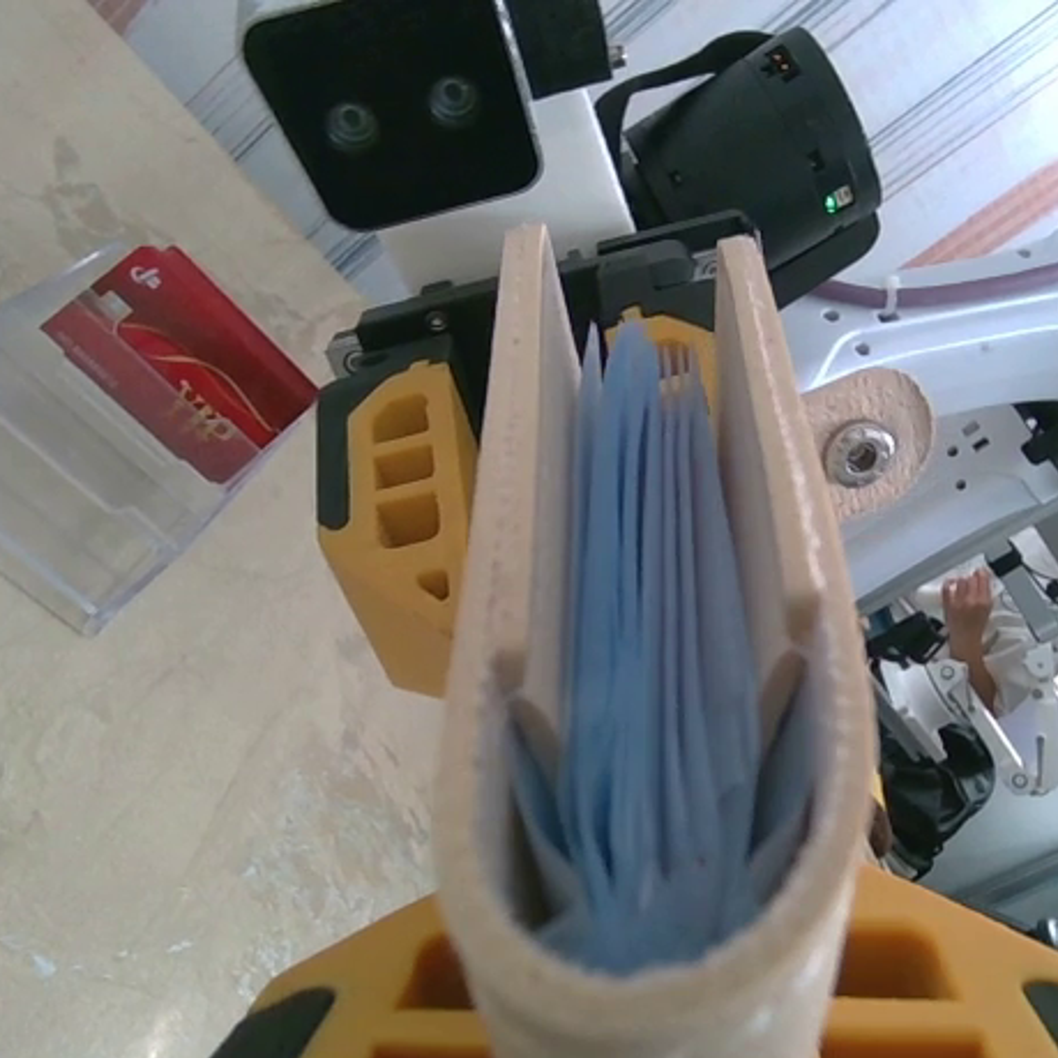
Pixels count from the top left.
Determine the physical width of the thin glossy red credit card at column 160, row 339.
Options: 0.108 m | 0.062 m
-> 0.062 m
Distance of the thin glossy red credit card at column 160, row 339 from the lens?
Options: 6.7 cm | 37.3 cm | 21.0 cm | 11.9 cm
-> 37.3 cm
